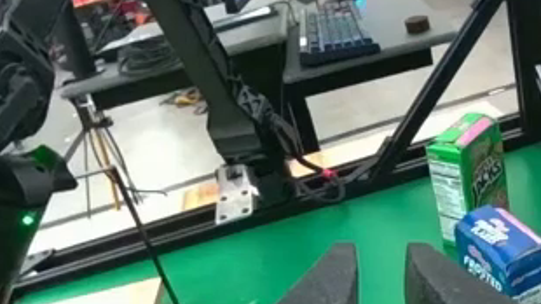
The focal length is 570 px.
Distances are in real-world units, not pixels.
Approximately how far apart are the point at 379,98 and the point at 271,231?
2685 millimetres

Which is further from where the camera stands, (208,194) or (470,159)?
(208,194)

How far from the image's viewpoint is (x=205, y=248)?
2.389 ft

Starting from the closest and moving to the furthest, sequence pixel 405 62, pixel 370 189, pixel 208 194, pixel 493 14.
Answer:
pixel 493 14
pixel 370 189
pixel 208 194
pixel 405 62

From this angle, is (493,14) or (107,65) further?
(107,65)

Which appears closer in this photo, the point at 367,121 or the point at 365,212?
the point at 365,212

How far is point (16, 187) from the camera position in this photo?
1.177 ft

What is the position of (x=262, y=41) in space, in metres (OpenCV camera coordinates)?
(-0.012, -0.220, 1.138)

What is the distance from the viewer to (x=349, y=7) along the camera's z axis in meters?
1.434

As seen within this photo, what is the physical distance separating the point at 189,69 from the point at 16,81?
0.277 metres

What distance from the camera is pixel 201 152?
133.64 inches

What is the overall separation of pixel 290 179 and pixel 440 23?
60.7cm

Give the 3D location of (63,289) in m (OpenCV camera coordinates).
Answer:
(-0.256, 0.171, 0.729)

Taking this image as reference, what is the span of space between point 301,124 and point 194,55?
0.608 m

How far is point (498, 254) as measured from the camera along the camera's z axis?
1.187 ft

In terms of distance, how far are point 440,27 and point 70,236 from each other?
2.614 feet

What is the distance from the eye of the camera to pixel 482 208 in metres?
0.403

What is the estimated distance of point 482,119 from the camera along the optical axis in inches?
21.72

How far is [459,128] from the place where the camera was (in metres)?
0.550

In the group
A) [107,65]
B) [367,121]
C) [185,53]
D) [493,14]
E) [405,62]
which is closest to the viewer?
[185,53]

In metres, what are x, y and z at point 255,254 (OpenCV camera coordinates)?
(-0.016, 0.122, 0.680)

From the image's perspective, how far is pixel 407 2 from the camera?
139.8cm

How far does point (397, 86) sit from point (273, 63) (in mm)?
2383
